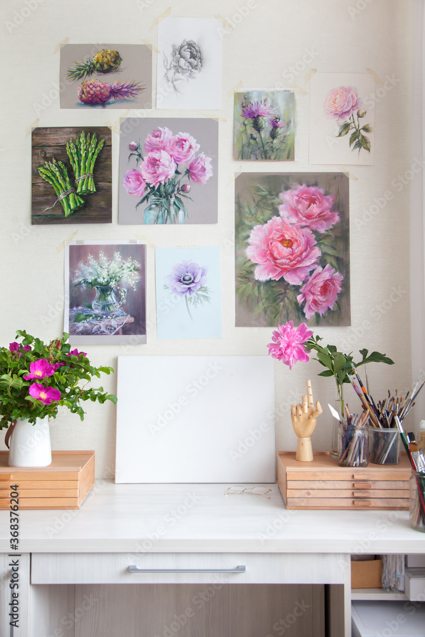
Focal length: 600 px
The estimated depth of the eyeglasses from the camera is 1.96 metres.
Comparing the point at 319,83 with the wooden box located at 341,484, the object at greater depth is the point at 319,83.
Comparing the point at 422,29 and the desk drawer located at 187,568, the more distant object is the point at 422,29.
